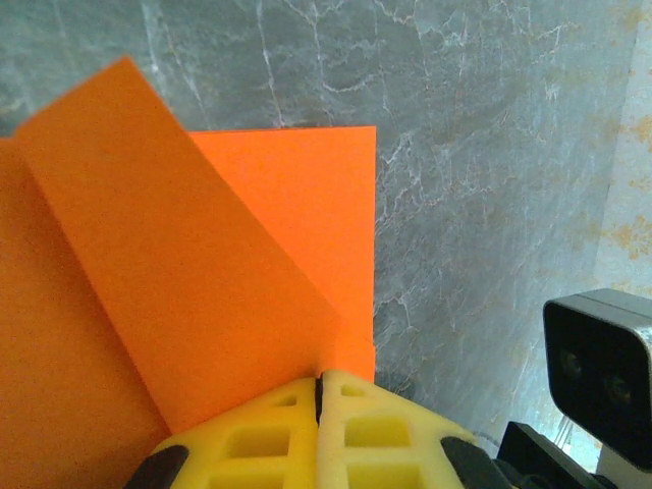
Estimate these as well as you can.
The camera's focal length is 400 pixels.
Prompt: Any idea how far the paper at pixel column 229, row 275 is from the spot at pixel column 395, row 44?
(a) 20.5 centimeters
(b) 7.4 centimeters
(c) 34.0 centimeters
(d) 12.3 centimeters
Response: (b) 7.4 centimeters

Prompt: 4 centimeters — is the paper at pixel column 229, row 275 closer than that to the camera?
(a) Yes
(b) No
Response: (b) No

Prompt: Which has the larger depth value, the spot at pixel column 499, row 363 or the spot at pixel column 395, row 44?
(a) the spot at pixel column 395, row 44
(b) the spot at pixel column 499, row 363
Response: (b) the spot at pixel column 499, row 363

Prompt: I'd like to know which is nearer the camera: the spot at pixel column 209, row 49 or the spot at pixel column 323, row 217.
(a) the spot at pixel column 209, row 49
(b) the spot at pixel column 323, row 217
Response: (a) the spot at pixel column 209, row 49

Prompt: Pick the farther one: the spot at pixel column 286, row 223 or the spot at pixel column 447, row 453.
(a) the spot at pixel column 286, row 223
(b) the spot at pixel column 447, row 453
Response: (a) the spot at pixel column 286, row 223

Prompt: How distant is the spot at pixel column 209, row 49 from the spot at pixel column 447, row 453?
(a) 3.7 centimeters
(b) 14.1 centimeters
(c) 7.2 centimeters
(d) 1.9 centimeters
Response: (c) 7.2 centimeters

